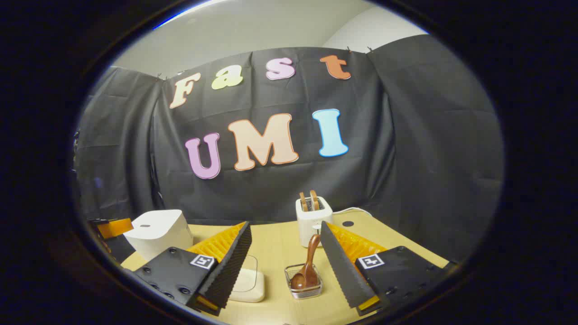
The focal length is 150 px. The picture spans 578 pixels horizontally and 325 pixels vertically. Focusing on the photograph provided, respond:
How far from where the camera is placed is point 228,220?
0.802 metres

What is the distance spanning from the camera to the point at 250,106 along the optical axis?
0.790 meters

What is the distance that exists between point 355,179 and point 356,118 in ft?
1.418

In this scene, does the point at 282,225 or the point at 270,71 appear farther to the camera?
the point at 270,71

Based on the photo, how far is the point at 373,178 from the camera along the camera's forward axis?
0.761 m

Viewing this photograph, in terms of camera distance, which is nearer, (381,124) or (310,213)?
(310,213)

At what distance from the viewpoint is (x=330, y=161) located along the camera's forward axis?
2.616 ft

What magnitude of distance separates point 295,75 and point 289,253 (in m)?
1.142

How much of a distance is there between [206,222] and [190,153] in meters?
0.533

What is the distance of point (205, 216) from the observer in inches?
31.11

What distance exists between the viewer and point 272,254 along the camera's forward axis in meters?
0.447

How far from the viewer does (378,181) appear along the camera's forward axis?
2.494 feet

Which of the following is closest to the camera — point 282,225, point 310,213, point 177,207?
point 310,213

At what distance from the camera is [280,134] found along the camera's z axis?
0.807 metres

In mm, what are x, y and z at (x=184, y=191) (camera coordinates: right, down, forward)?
(-696, 187, 774)

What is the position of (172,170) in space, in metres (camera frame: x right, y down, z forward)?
(-0.787, 0.030, 0.757)

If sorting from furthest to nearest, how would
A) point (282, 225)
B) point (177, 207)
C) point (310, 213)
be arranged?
point (177, 207)
point (282, 225)
point (310, 213)

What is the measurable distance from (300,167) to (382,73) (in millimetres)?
1040

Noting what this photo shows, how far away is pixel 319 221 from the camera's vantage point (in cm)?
44.2

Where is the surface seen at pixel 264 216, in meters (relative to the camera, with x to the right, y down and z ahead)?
(-0.139, 0.337, 0.814)

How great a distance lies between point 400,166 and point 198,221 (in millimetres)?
1387

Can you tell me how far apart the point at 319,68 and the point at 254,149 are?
822 millimetres

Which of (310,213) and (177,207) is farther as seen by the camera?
(177,207)
